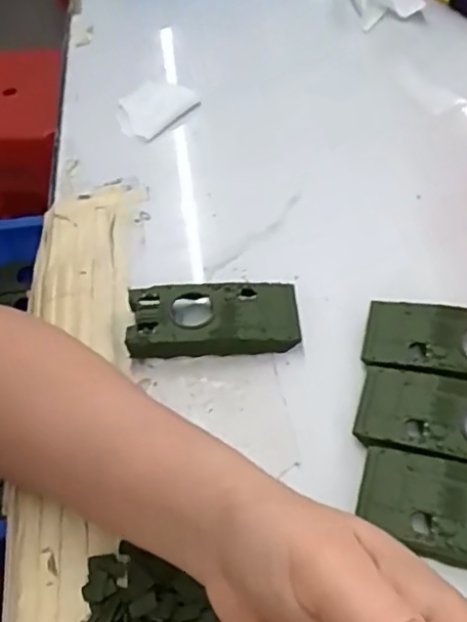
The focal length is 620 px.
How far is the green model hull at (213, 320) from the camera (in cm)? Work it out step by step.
Edge pixels: (127, 329), (300, 323)
True size ~ 10.9 cm
Size in pixels = sqrt((300 - 127)**2 + (329 - 323)**2) = 173 px
Depth = focal length * true size / size in pixels = 620 * 10.9 / 173 = 39.1 cm
